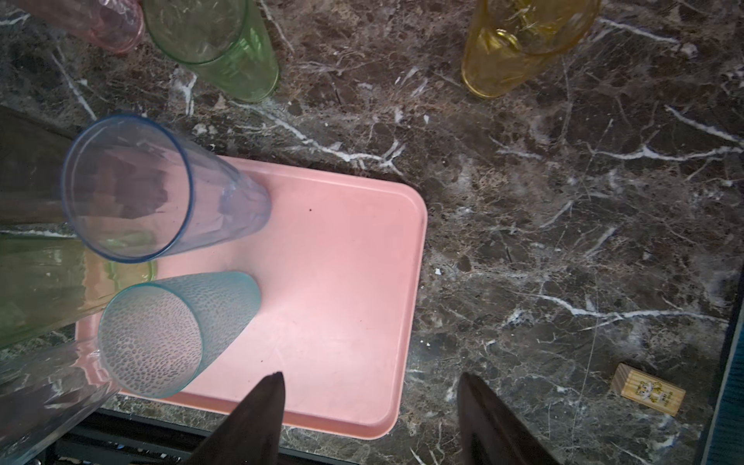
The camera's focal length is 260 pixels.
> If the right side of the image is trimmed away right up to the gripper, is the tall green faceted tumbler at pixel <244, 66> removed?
no
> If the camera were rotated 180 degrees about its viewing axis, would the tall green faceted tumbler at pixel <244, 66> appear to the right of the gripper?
yes
